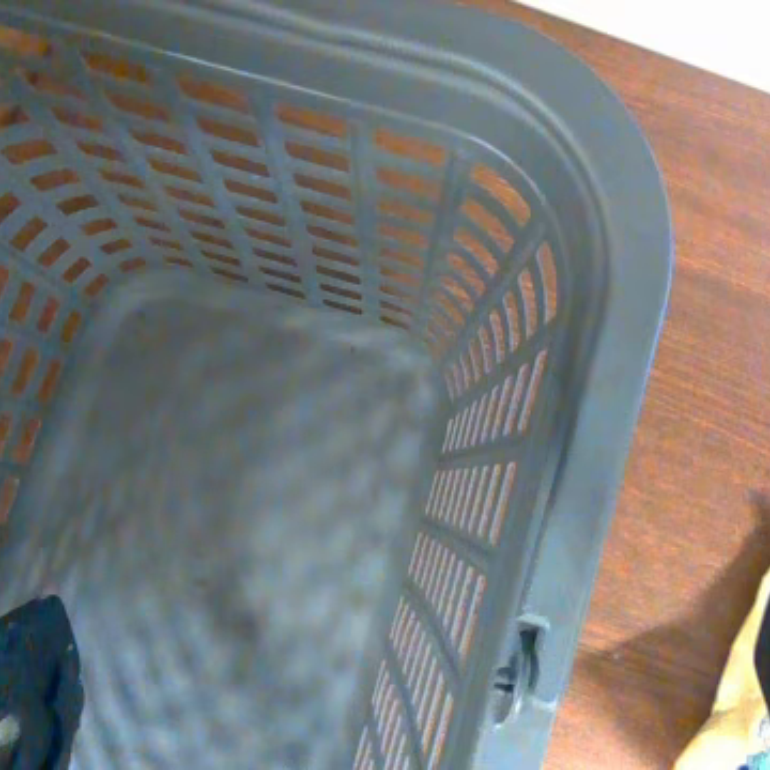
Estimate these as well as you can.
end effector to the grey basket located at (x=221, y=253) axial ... 31 cm.
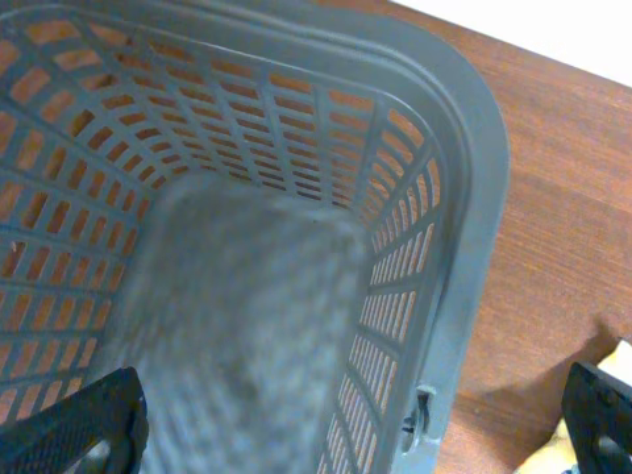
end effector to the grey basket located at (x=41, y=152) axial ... 22 cm.
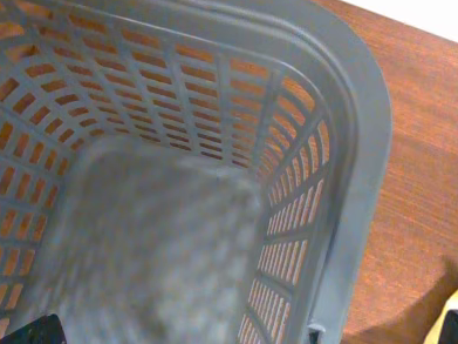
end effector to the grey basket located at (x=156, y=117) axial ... 28 cm.
